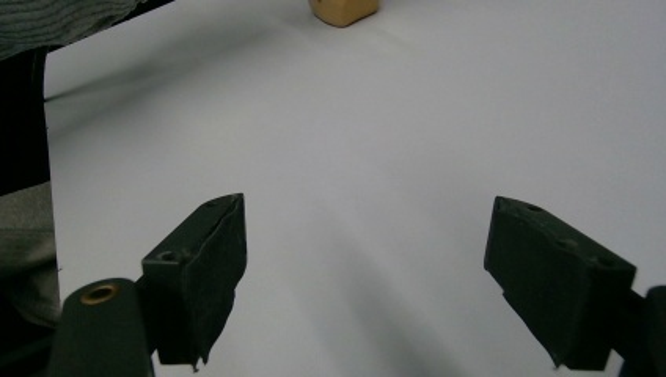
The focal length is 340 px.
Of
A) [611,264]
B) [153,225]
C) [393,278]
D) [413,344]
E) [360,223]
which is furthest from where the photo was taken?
[153,225]

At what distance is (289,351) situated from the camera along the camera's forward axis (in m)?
0.164

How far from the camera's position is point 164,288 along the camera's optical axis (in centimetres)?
6.7

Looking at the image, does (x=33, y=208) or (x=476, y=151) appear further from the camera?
(x=33, y=208)

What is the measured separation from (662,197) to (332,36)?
0.288 m

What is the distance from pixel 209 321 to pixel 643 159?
237 millimetres

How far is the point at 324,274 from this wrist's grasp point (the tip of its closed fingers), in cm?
8.5

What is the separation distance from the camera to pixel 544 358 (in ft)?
0.465

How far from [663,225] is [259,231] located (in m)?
0.212

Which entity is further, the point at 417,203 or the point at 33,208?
the point at 33,208

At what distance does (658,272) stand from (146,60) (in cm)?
47.4

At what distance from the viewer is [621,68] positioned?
0.239 meters

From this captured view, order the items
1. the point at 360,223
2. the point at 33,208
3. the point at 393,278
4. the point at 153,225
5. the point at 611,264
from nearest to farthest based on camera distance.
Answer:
the point at 611,264 → the point at 393,278 → the point at 360,223 → the point at 153,225 → the point at 33,208

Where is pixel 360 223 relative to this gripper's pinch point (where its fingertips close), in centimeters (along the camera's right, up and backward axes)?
(0.8, -1.4, -8.9)

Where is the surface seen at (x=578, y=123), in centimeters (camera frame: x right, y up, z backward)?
(15.7, 4.1, -21.6)

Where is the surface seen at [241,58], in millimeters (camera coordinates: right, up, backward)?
(-95, 135, -354)

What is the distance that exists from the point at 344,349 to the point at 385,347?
0.063 feet

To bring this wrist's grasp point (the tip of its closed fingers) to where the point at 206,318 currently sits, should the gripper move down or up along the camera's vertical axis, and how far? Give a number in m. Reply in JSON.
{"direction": "down", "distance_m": 0.022}

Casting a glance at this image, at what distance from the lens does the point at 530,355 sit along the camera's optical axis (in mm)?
143

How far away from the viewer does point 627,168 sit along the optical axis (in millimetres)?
189

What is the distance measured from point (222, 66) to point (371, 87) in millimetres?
167

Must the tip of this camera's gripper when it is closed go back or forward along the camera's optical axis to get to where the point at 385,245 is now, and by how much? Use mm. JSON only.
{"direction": "forward", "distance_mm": 77}

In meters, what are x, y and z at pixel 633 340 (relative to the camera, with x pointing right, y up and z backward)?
(0.057, -0.029, -0.064)

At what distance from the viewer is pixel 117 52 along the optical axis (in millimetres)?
424

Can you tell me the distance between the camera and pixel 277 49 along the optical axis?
1.156 feet

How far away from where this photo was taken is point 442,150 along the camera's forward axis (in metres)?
0.224

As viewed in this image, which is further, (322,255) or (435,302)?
(322,255)
